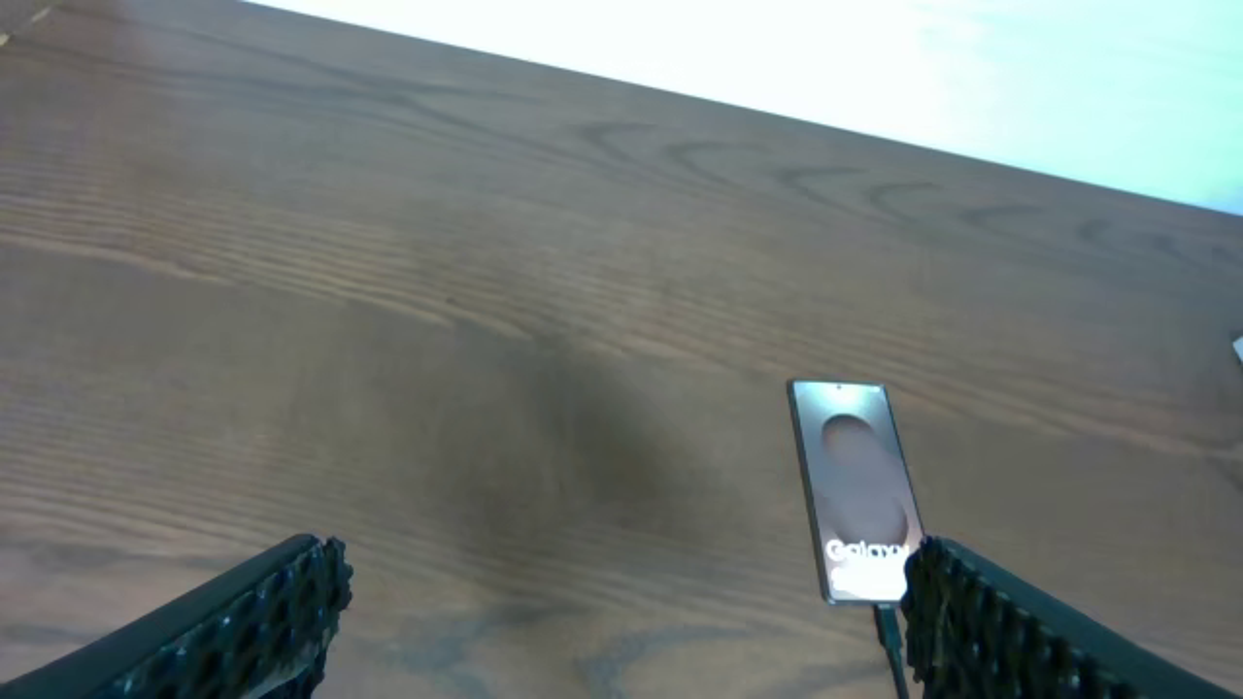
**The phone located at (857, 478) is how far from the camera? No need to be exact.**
Approximately 45 centimetres.

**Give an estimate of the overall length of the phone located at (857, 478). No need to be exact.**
Best guess, 16 centimetres.

